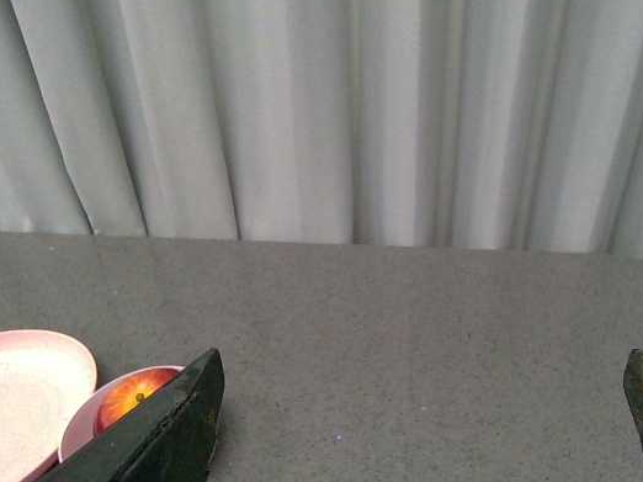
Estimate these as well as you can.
Project the fingertip-to-apple @ x=133, y=391 vector onto the approach axis: how long is it?
[A] 4 in [B] 8 in [C] 16 in [D] 30 in
[B]
Tell me the sideways offset of the apple @ x=133, y=391 relative to the end effector.
[A] right 8 in [B] left 8 in
[B]
If I want the jaws centered on the apple @ x=133, y=391 vertically in the wrist view, how far up or down do I go?
[A] down 9 in [B] up 9 in
[A]
